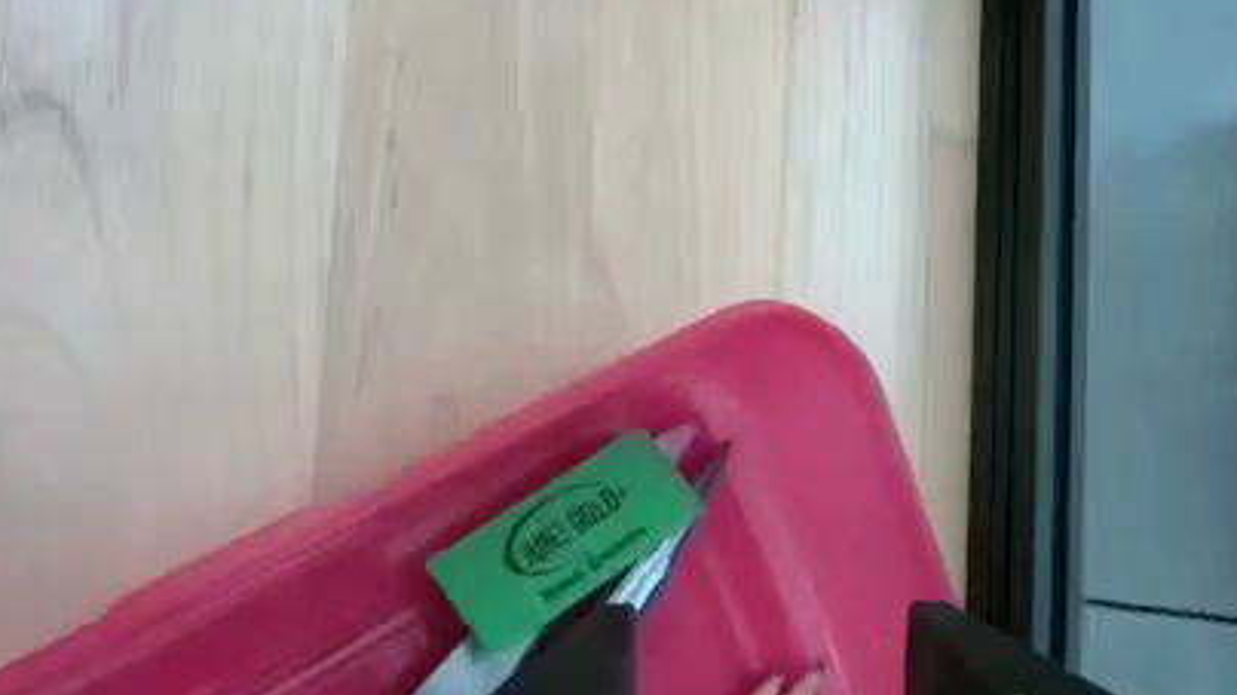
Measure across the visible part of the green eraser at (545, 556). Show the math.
Physical size ≈ 4.3 cm
Endpoints: (459, 614), (676, 470)
Size in the image = √((676 - 459)² + (614 - 470)²) = 260 px
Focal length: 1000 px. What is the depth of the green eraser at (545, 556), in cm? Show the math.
Depth = focal length × physical size / size in the image = 1000 × 4.3 / 260 = 16.5 cm
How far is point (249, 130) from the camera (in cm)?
15.6
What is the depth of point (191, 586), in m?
0.148
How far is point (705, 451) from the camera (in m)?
0.195
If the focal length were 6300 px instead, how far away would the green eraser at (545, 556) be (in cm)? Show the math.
Depth = focal length × physical size / size in the image = 6300 × 4.3 / 260 = 104.2 cm
